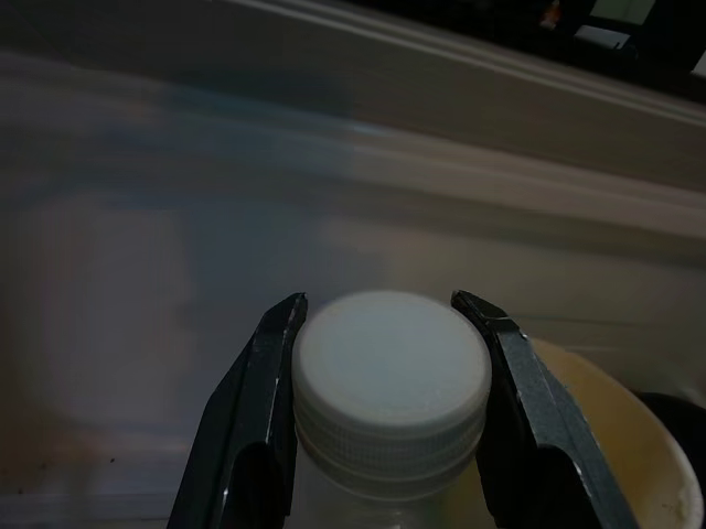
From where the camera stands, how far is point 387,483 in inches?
2.85

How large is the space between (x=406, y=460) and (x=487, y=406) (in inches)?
0.66

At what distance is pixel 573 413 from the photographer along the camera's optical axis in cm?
6.8

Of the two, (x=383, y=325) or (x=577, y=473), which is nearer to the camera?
(x=577, y=473)

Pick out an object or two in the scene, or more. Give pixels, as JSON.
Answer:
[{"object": "clear bottle", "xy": [391, 363]}]

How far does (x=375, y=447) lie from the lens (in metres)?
0.069

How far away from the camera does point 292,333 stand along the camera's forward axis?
0.085 metres

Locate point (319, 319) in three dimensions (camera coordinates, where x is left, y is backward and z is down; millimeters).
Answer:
(7, -86, 11)

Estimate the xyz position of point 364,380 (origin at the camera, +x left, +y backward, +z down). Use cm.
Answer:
(-0.1, -7.3, 1.9)

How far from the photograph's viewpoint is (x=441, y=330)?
0.275ft

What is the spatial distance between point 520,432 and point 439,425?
1.2 cm

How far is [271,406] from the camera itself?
6.8cm

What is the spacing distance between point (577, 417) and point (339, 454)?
0.123 feet

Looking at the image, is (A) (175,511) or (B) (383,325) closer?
(A) (175,511)

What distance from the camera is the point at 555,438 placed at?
0.210 ft

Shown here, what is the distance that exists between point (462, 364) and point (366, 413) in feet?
0.064

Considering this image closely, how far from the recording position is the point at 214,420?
0.068 m
